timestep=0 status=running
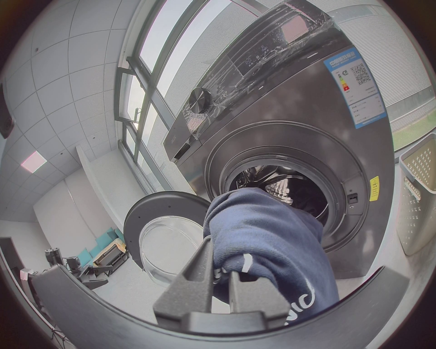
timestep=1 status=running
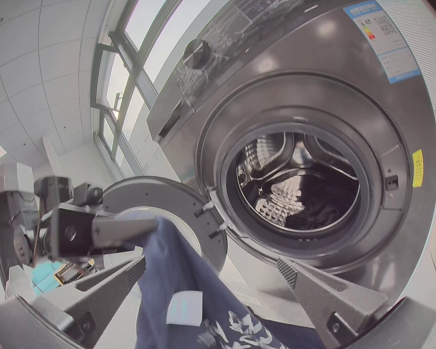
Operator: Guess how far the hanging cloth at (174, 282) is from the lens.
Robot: 3.9 inches
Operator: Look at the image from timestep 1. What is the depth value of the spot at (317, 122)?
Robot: 6.9 inches
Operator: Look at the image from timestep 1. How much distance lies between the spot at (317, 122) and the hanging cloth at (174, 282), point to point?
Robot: 10.1 inches
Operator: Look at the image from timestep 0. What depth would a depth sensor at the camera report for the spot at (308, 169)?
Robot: 7.3 inches
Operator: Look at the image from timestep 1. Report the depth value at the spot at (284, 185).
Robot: 21.6 inches
